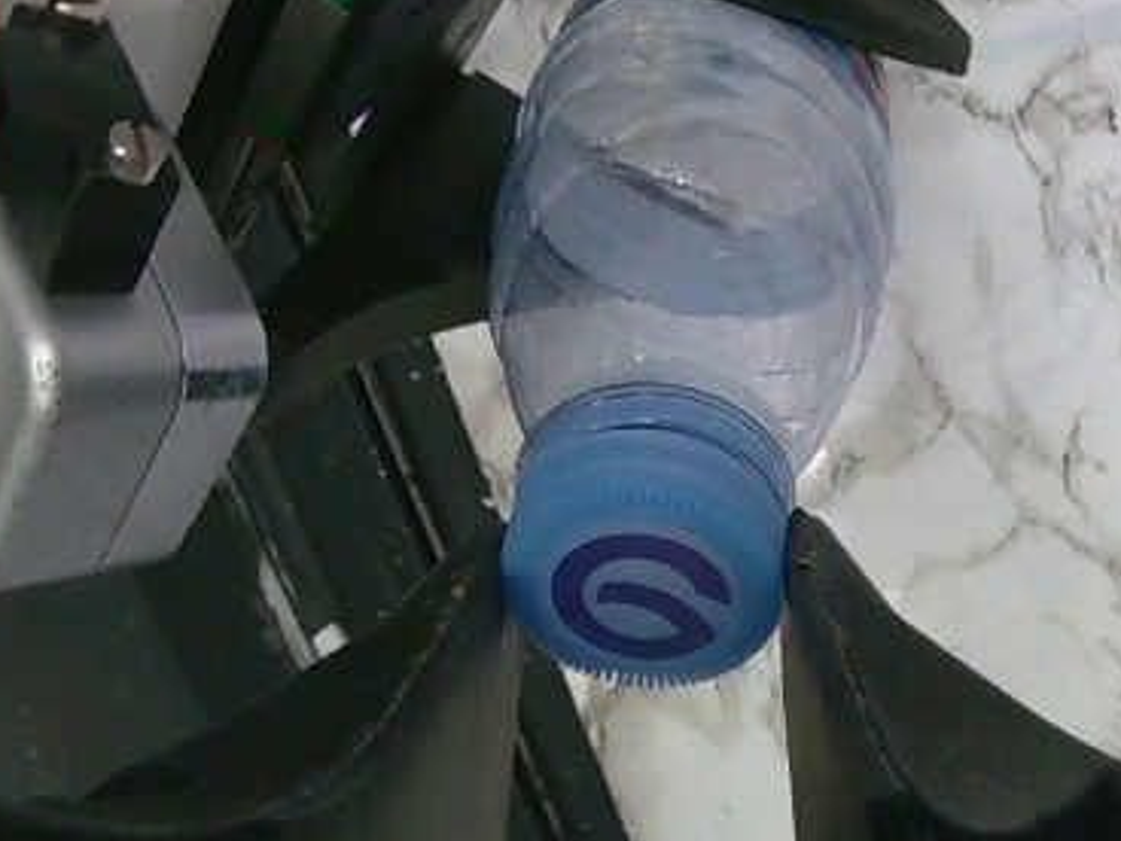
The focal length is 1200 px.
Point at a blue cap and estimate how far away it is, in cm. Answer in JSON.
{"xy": [650, 516], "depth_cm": 12.6}
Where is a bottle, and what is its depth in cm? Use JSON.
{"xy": [689, 236], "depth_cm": 15.8}
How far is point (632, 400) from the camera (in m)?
0.14
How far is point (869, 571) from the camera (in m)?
0.40
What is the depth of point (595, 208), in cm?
16.0
